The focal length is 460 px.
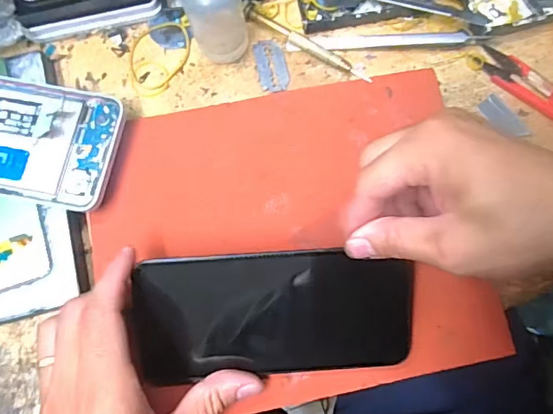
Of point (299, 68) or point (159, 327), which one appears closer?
point (159, 327)

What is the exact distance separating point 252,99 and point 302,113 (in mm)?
38

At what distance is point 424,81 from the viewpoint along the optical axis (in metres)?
0.323

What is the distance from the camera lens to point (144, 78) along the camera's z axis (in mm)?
338

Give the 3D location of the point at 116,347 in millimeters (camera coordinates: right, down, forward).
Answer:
(-80, 70, 242)

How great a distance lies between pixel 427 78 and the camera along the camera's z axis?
324mm

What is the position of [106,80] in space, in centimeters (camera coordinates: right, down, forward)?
(-12.3, -9.3, 33.8)

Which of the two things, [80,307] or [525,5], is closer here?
[80,307]

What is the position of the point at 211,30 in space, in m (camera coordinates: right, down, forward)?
(-0.042, -0.115, 0.295)

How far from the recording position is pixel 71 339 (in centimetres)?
25.3

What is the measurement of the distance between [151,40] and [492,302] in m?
0.302

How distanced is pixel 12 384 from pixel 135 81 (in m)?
0.214

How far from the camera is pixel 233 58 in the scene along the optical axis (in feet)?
1.106

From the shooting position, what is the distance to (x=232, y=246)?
1.019 feet

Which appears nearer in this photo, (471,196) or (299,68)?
(471,196)

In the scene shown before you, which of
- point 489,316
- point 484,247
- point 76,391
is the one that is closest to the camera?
point 484,247

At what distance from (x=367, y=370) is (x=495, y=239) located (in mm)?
137

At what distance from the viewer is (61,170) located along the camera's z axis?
30.4cm

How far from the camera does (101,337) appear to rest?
0.795ft

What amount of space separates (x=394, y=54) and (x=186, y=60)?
15.5cm

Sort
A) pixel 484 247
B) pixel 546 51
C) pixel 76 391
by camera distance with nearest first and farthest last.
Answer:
pixel 484 247, pixel 76 391, pixel 546 51

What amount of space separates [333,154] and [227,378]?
0.159 m

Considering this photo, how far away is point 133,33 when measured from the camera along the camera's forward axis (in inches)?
13.48
